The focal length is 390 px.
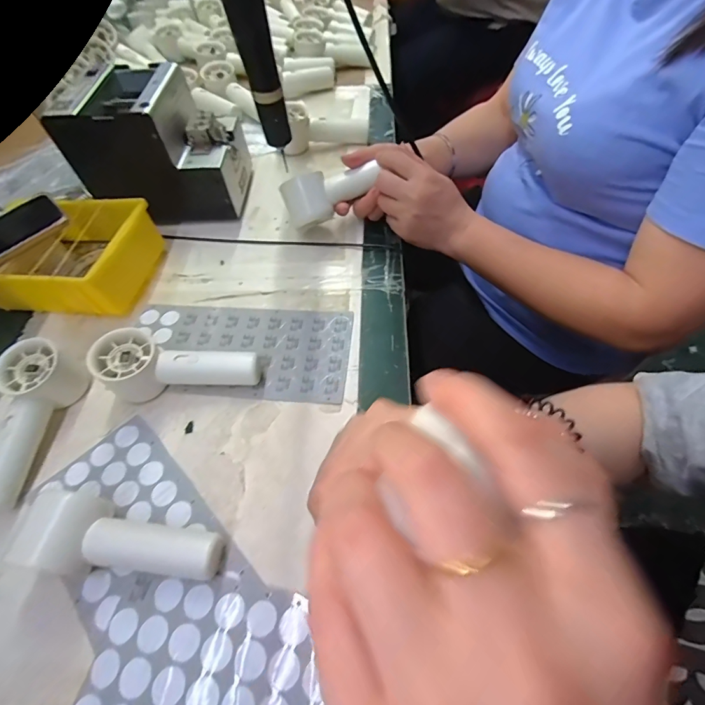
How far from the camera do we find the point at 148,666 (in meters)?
0.269

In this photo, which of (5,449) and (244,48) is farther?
(244,48)

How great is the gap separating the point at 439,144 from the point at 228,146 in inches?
11.27

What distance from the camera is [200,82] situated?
0.670 meters

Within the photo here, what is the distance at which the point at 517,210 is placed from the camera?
18.40 inches

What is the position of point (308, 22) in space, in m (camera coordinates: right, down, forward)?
(-0.086, -0.639, 0.753)

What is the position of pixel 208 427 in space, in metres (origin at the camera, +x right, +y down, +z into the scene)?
(-0.138, 0.072, 0.372)

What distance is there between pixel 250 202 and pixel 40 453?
1.281ft

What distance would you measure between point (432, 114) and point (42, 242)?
4.157 feet

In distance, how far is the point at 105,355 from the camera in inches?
14.37

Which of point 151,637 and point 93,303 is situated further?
point 93,303

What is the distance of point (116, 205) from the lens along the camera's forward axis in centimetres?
46.4

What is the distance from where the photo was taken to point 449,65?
1.172 meters

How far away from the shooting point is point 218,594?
29.4 centimetres

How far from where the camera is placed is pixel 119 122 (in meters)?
0.424

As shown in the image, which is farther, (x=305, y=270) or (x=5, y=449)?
(x=305, y=270)

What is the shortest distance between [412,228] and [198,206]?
28.6 centimetres

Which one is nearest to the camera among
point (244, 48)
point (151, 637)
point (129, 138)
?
point (151, 637)

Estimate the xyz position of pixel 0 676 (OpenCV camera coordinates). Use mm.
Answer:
(-251, 230, 277)

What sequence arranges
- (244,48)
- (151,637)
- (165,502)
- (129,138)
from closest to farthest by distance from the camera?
(151,637) < (165,502) < (244,48) < (129,138)

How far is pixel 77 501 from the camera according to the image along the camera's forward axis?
0.989 ft

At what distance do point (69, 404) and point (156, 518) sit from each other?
15.4 centimetres

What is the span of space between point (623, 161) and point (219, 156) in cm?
43.1
